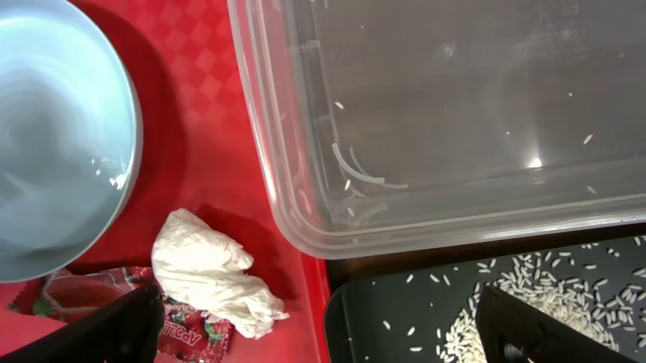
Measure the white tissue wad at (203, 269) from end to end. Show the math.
Actual span ≈ 8.6 cm
Endpoints: (157, 240), (282, 319)
Span in pixels = √((282 − 157)² + (319 − 240)²) = 148 px
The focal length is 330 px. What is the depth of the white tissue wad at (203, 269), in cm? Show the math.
Depth = focal length × actual span ÷ span in pixels = 330 × 8.6 ÷ 148 = 19.2 cm
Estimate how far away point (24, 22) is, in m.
0.22
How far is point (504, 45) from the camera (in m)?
0.20
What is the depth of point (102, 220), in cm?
21.2
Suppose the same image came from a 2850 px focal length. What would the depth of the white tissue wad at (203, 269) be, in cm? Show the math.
Depth = focal length × actual span ÷ span in pixels = 2850 × 8.6 ÷ 148 = 165.6 cm
